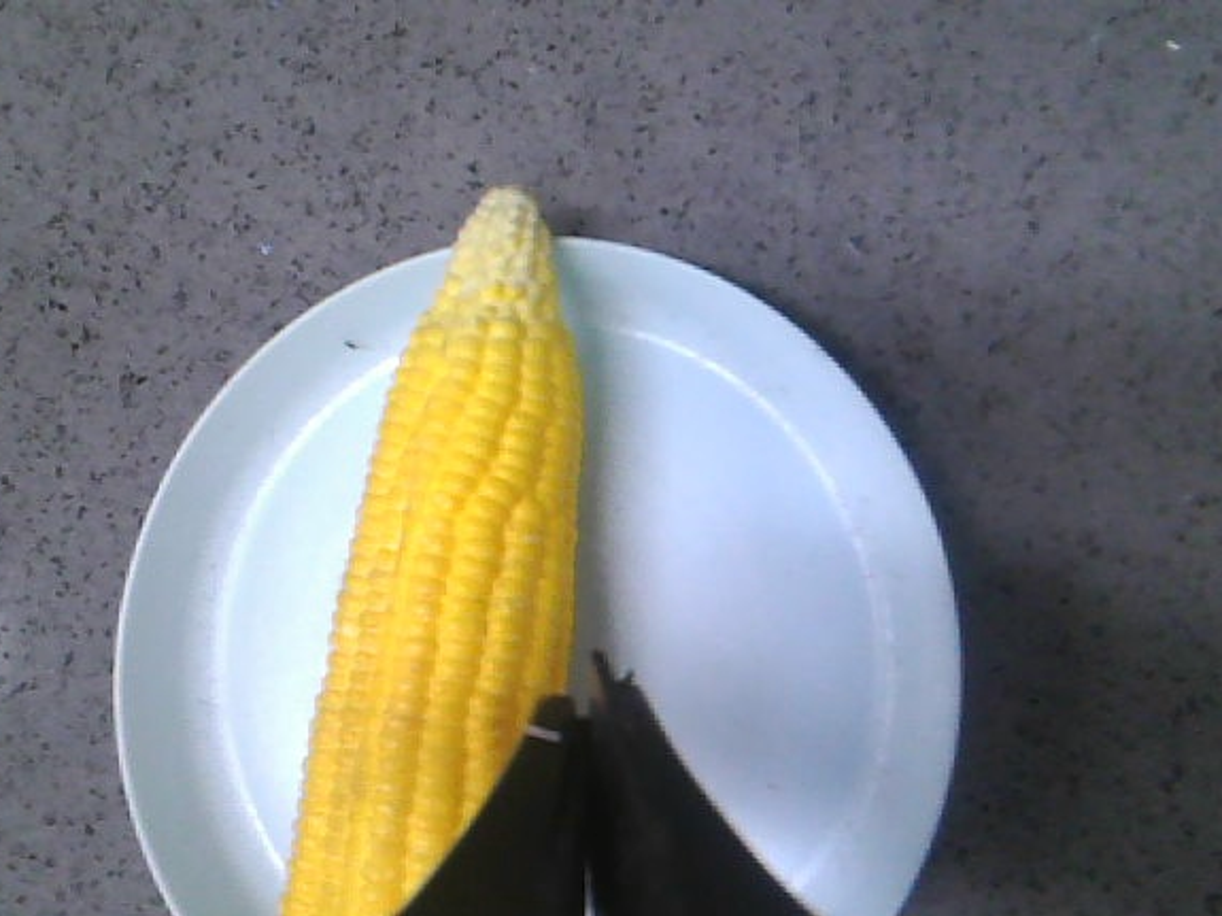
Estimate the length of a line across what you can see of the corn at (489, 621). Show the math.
Real span ≈ 4.6 cm
Opposite edges: (342, 591), (571, 639)
Span in pixels = √((571 − 342)² + (639 − 591)²) = 234 px
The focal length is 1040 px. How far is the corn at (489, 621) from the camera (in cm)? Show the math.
Depth = focal length × real span / span in pixels = 1040 × 4.6 / 234 = 20.4 cm
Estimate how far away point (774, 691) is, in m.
0.224
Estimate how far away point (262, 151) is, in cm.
27.4
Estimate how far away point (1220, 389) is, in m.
0.214
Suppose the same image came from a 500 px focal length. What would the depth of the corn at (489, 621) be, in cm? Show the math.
Depth = focal length × real span / span in pixels = 500 × 4.6 / 234 = 9.8 cm
